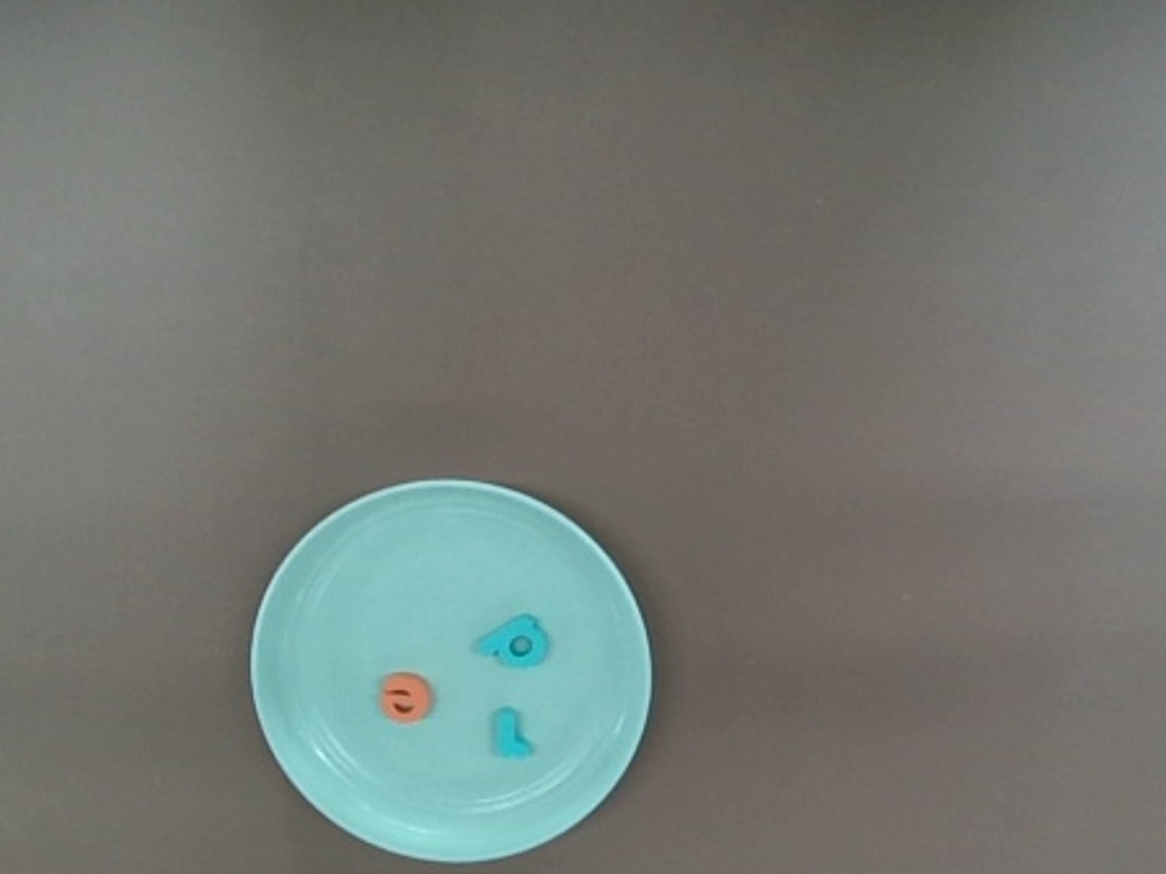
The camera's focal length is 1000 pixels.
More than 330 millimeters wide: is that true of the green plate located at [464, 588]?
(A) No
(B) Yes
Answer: (A) No
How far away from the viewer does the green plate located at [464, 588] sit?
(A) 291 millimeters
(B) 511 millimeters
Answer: (B) 511 millimeters
